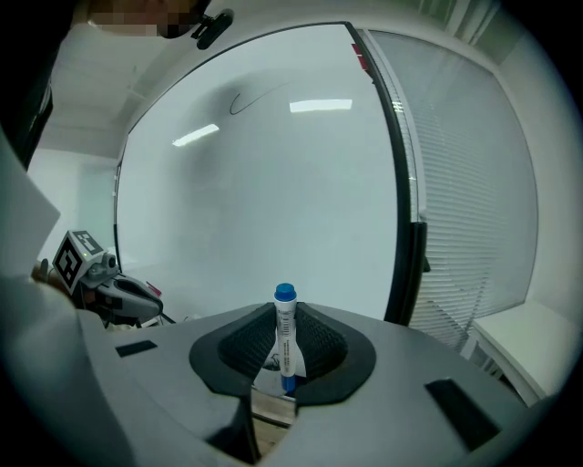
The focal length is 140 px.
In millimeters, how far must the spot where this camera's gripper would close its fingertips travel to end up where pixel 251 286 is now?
130

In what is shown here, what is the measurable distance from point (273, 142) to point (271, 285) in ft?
0.733

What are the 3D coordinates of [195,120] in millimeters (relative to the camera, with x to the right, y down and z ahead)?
(-236, -276, 237)

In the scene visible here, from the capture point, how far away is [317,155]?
0.175 m

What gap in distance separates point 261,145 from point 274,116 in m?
0.058

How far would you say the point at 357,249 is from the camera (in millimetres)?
169

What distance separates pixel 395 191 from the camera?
151mm

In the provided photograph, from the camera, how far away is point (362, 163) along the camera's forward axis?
0.161m

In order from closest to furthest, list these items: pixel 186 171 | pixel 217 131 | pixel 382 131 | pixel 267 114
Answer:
1. pixel 382 131
2. pixel 267 114
3. pixel 217 131
4. pixel 186 171

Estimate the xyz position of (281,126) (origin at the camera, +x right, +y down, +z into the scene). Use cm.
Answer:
(-1.6, -17.0, 18.5)

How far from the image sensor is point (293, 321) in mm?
99

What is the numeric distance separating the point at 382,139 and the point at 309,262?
203mm

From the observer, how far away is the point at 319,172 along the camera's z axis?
6.95 inches

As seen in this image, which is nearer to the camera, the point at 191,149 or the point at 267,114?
the point at 267,114

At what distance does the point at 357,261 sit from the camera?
170 mm

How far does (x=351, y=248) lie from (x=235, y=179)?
8.20 inches

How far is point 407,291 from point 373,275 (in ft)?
0.173

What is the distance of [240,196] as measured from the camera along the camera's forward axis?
0.693 feet

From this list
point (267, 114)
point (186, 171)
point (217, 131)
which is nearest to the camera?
point (267, 114)

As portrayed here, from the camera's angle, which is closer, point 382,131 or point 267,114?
point 382,131

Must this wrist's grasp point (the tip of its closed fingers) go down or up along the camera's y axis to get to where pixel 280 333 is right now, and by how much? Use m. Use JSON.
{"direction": "down", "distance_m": 0.030}

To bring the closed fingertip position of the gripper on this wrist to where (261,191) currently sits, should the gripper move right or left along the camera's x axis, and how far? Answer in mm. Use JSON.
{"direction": "left", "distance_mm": 39}

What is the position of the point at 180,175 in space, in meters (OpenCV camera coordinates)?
(-0.257, -0.135, 0.253)

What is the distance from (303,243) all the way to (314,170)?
0.103 metres

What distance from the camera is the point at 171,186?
0.265 metres

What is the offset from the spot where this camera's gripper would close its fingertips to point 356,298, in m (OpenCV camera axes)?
(0.097, 0.038, 0.066)

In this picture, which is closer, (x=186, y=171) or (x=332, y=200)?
(x=332, y=200)
